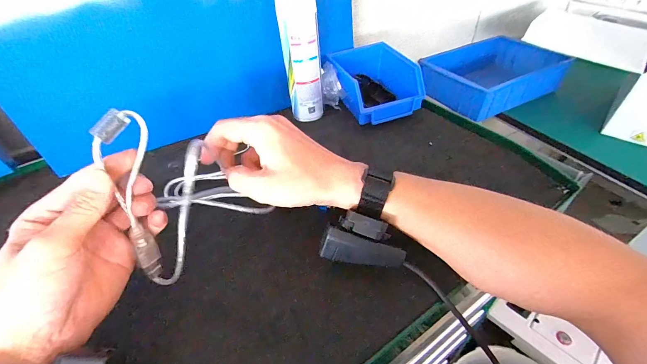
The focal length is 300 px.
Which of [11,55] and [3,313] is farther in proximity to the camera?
[11,55]

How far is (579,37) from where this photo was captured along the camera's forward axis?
78.9 cm

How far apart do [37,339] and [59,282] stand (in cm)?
3.4

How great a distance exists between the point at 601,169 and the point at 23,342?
30.97 inches

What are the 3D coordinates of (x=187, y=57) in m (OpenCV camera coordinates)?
(-0.225, -0.207, 0.487)

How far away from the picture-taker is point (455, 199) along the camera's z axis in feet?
0.844

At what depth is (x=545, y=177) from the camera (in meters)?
0.342

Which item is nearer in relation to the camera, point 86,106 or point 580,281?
point 580,281

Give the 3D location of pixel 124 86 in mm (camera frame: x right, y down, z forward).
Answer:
(-306, -148, 453)

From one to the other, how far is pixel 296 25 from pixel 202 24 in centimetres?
19.3

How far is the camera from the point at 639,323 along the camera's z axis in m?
0.206

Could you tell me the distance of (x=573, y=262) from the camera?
0.227 meters

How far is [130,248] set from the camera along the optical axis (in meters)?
0.243

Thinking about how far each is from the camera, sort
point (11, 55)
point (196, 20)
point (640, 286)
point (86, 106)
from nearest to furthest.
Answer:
1. point (640, 286)
2. point (11, 55)
3. point (86, 106)
4. point (196, 20)

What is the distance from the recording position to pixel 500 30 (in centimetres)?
72.3

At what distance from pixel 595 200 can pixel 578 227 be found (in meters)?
1.212

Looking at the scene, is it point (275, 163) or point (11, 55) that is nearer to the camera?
point (275, 163)

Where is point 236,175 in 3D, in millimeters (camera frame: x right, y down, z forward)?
(-75, -5, 254)

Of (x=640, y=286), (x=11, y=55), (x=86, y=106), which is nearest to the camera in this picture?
(x=640, y=286)

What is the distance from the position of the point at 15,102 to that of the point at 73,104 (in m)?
0.060

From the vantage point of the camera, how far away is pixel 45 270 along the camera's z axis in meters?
0.180

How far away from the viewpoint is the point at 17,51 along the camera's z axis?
13.71 inches

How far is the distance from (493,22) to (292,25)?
0.682 meters
